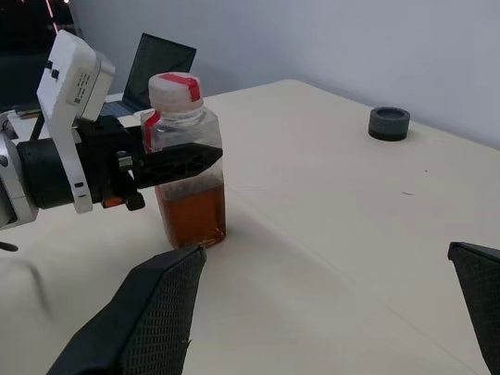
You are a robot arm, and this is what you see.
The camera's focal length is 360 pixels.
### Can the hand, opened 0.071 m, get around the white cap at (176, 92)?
Yes

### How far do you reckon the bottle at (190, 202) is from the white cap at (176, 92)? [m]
Roughly 0.093 m

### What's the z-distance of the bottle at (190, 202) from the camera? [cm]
Roughly 31.4 cm

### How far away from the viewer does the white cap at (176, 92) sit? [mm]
Roughly 263 mm

